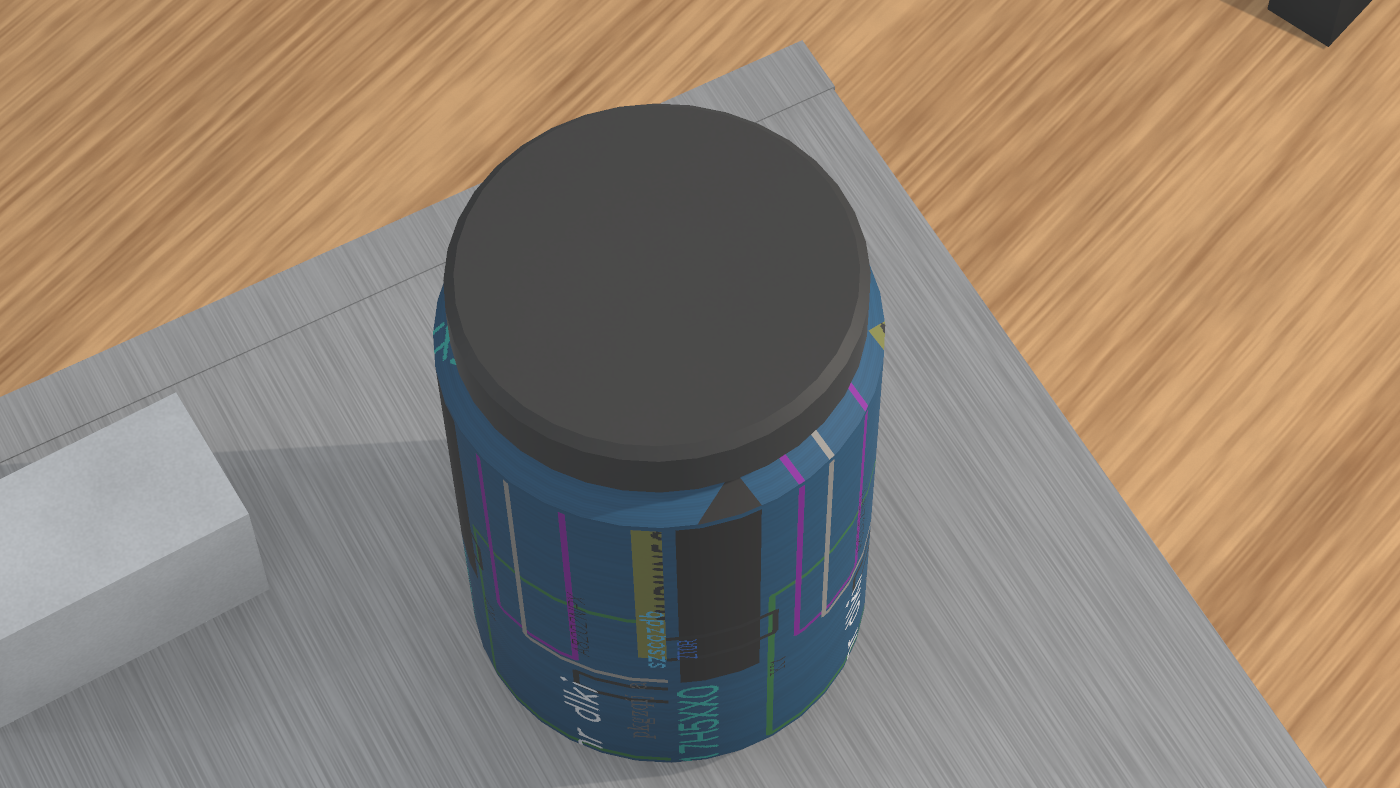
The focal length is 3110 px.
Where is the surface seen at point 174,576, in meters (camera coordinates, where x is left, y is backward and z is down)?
(0.110, -0.649, 0.038)

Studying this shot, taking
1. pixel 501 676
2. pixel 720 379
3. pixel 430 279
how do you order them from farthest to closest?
pixel 430 279 → pixel 501 676 → pixel 720 379

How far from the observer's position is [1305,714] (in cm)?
176.6

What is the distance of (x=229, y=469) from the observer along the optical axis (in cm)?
69.0

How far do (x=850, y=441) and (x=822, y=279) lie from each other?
0.102ft

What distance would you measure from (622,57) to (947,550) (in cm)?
136.1

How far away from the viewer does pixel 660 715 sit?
62.7cm

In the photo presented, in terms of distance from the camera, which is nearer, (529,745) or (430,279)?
(529,745)

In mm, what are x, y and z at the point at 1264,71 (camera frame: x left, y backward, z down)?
(-363, -2000, -207)

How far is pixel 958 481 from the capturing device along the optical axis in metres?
0.69

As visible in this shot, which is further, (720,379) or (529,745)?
(529,745)

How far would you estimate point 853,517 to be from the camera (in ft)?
1.97

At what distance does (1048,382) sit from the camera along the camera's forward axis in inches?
74.08

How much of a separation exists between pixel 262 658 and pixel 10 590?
5.8 centimetres

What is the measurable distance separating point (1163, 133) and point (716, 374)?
146.3 cm

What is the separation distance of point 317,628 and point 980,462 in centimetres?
15.0

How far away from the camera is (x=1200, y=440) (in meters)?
1.86

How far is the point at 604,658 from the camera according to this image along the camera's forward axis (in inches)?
23.94

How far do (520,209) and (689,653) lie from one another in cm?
9.5

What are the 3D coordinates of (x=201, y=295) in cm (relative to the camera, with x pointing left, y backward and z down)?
(30.7, -192.0, -6.1)

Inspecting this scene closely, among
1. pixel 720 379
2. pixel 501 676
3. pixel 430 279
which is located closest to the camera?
pixel 720 379

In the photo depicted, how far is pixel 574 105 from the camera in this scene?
6.535 ft
